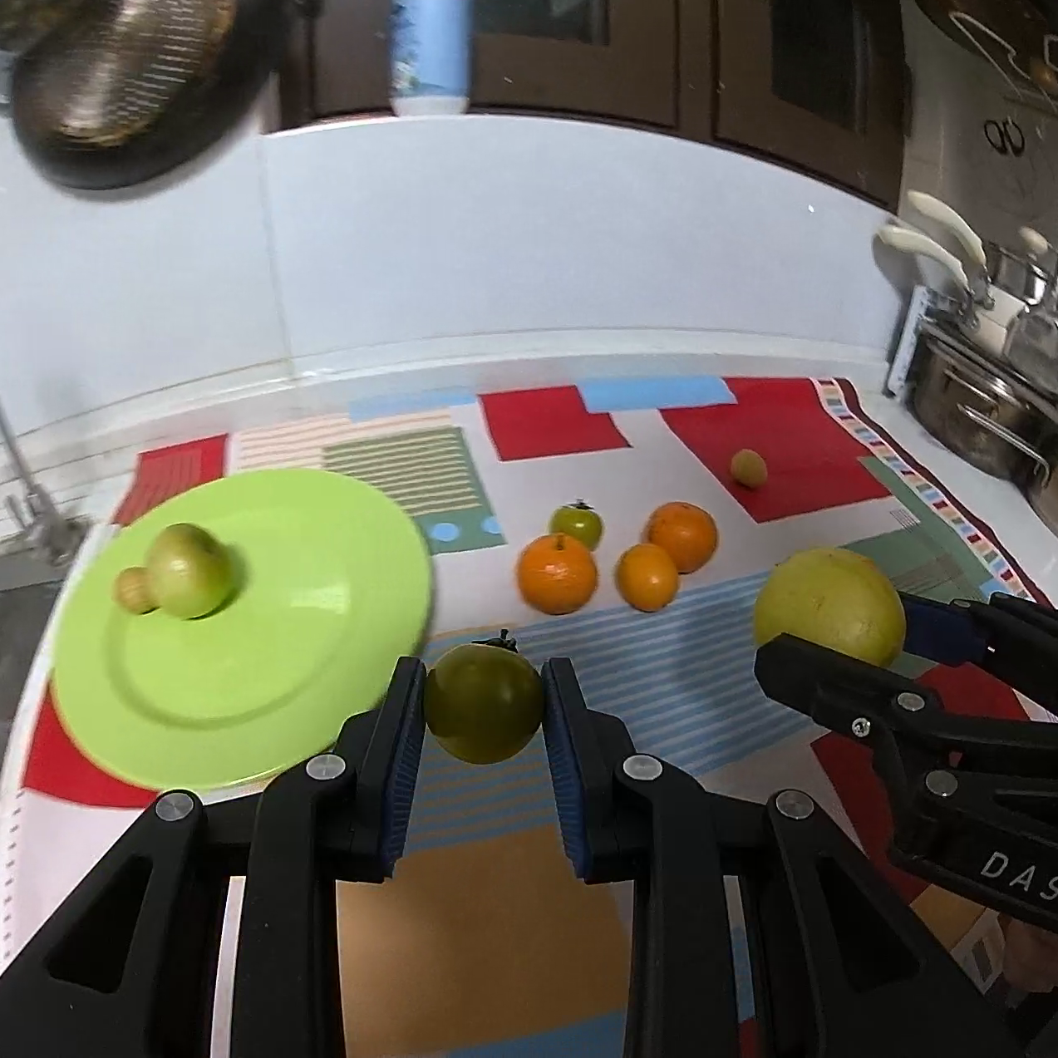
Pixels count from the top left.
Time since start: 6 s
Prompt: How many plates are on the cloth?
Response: There is one plate on the cloth.

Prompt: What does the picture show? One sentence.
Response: Black grippers hold round fruits above a kitchen counter covered with a patterned cloth, where a plate and more small fruits sit.

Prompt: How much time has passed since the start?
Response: 6 seconds

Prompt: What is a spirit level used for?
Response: Checking that a surface is level

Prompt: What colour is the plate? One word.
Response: Green

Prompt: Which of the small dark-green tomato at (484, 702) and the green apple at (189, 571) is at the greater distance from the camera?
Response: the green apple

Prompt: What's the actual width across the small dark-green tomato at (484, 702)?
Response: ~1.1 inches

